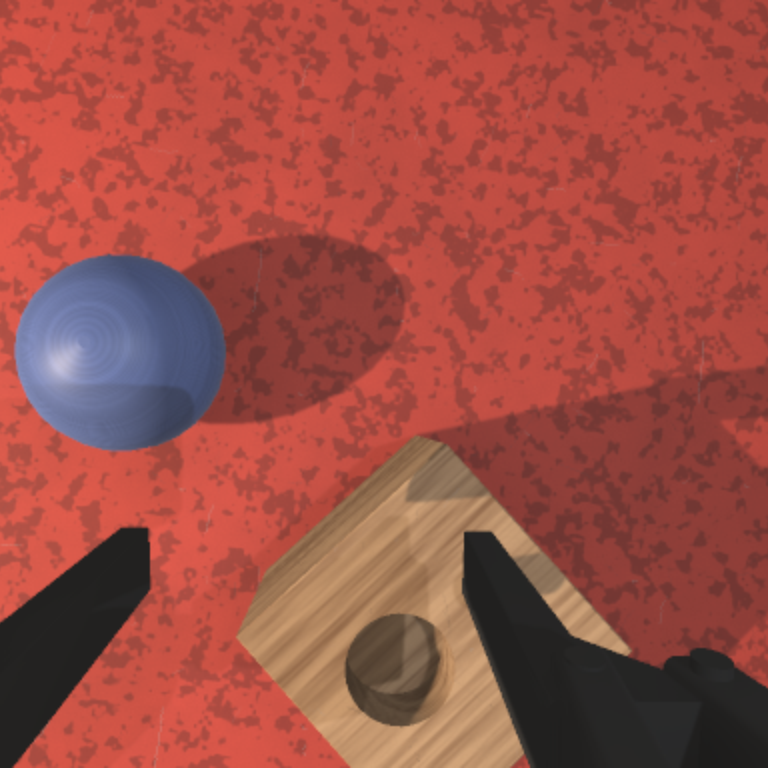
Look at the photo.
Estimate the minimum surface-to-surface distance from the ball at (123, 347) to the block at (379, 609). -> 58 millimeters.
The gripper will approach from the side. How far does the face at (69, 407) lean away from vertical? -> 52 deg.
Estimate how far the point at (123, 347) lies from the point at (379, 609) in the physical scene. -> 105 millimeters.
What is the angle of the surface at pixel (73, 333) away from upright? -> 81 deg.
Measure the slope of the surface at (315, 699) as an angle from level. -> 0 deg.
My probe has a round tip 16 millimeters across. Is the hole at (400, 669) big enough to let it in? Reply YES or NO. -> YES.
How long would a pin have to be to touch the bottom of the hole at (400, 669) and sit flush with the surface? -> 19 millimeters.
